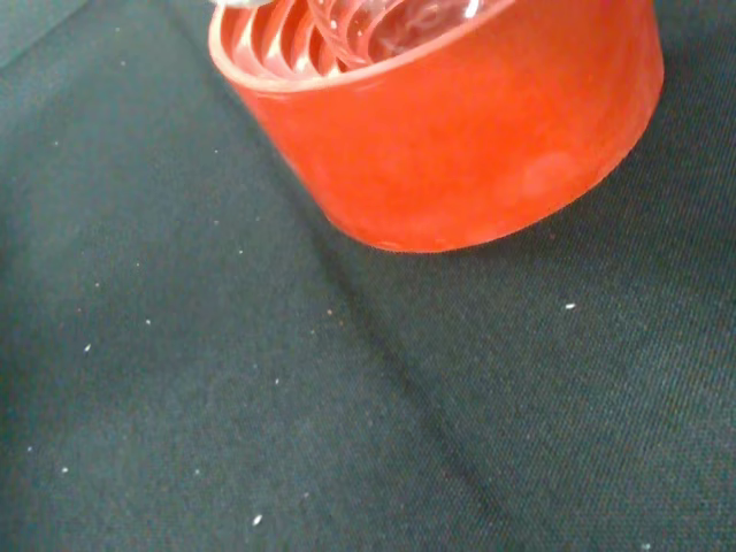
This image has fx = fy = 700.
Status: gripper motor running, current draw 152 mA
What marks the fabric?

Small white specks and a crease

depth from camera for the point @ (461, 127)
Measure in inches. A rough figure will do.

approx. 5 in

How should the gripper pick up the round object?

Grip its rim or sides gently

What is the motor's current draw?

152 mA

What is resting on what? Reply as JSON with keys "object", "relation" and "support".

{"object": "red round object", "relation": "on", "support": "dark cloth"}

